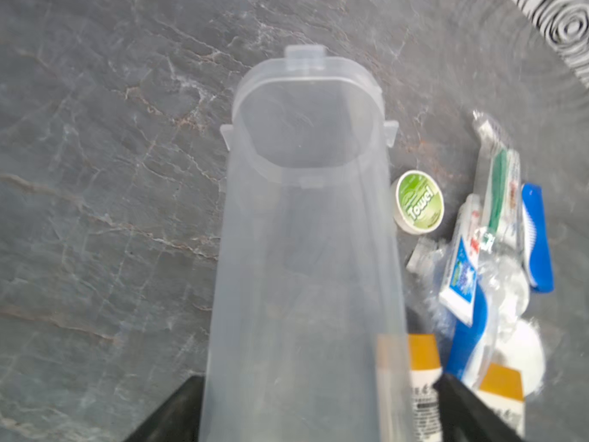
Give me the fingertip distance to the toothpaste tube at (460, 274).
[1] 27.1 cm [2] 14.4 cm [3] 51.3 cm [4] 97.1 cm
-> [2] 14.4 cm
